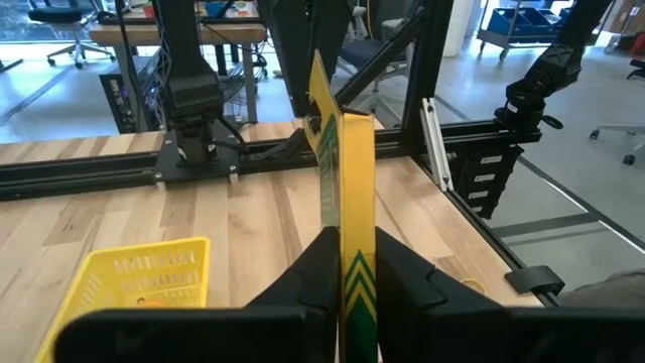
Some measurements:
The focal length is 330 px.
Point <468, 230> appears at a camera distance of 0.430m.
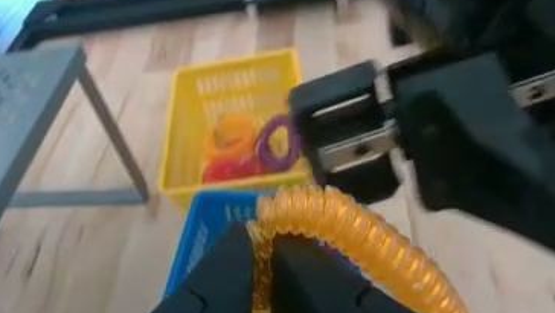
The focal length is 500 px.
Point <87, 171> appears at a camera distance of 0.457m.
